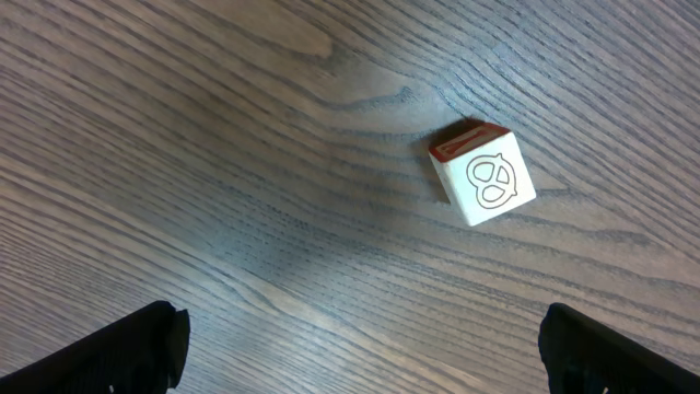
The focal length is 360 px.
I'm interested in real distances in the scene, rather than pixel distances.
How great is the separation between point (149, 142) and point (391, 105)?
116 mm

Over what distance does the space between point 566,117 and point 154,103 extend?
0.19m

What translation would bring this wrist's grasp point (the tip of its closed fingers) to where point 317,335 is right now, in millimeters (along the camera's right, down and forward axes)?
(-18, 44, 106)

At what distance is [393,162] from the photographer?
0.560ft

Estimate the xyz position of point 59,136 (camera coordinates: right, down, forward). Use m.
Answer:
(-0.139, -0.029, 0.167)

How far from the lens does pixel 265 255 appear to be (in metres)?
0.19

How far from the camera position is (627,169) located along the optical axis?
0.17 metres

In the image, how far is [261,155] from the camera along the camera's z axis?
6.68 inches

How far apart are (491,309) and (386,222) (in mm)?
79

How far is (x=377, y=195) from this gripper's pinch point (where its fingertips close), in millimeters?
89

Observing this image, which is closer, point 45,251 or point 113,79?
point 113,79

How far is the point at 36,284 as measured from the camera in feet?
0.63

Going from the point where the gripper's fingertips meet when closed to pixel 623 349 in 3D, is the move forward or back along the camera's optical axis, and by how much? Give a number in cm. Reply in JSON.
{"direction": "back", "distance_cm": 2.8}

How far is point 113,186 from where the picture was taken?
0.17 metres

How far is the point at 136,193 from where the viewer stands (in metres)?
0.18

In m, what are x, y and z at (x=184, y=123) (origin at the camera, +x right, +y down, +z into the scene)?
(-0.078, -0.035, 0.165)

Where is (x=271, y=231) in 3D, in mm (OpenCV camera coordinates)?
(-41, 17, 182)

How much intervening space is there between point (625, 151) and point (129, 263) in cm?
25.6

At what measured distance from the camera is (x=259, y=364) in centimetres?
20.9

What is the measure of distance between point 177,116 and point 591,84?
7.46 inches

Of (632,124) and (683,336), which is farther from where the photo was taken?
(683,336)

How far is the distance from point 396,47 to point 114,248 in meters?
0.17

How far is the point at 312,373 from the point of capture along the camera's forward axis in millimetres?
211

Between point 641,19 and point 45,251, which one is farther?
point 45,251

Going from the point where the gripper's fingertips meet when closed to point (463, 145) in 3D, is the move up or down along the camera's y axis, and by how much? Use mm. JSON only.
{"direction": "up", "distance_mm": 56}
